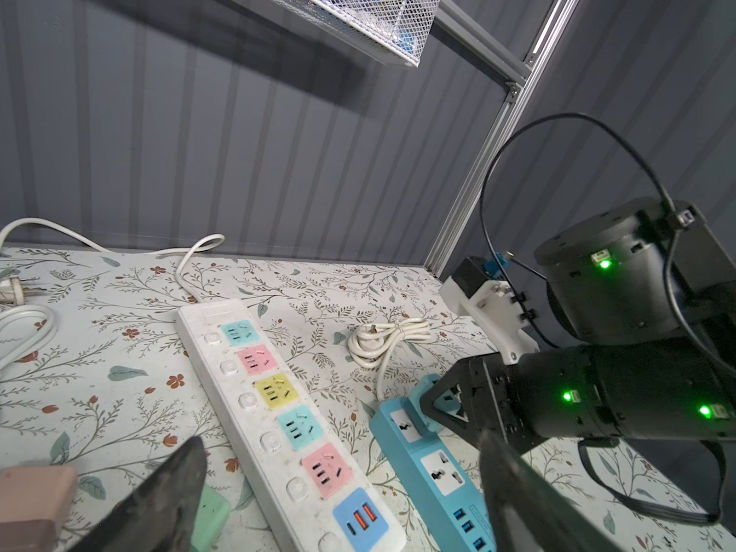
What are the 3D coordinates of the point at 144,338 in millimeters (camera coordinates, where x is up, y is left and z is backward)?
(-64, 247, -322)

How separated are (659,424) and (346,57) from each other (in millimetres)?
551

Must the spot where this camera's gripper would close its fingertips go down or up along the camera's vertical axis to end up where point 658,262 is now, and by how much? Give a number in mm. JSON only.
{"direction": "up", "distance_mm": 57}

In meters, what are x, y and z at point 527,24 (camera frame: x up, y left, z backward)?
(0.479, -0.321, -0.660)

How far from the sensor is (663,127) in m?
0.560

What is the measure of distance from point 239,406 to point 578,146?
0.742 m

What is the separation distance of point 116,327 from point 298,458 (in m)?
0.244

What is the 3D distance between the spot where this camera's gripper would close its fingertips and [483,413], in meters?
0.179

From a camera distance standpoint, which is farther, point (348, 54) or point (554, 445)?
point (348, 54)

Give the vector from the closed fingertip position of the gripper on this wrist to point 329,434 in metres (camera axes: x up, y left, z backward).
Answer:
(-0.087, 0.028, -0.192)

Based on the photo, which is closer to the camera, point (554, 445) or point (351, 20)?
point (351, 20)

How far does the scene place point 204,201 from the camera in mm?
493

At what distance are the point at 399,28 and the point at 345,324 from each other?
397mm

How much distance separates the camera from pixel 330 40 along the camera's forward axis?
1.557 feet

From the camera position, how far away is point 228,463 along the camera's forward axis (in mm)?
259

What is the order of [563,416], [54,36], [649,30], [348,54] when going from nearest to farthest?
[563,416], [54,36], [348,54], [649,30]

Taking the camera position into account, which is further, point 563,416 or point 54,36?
point 54,36

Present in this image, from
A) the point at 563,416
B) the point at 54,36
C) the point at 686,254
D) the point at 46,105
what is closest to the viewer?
the point at 686,254

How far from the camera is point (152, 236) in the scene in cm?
47.5

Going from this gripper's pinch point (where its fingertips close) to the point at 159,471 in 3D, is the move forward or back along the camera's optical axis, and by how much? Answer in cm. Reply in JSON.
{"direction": "back", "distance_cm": 2.1}

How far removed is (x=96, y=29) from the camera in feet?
1.087

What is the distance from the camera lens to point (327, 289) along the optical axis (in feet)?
1.822

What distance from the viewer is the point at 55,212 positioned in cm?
39.1

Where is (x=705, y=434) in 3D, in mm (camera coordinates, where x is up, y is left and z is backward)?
(-77, -174, -176)

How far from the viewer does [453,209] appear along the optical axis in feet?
2.766

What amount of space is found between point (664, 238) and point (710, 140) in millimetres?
540

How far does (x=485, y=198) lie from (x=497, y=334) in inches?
23.88
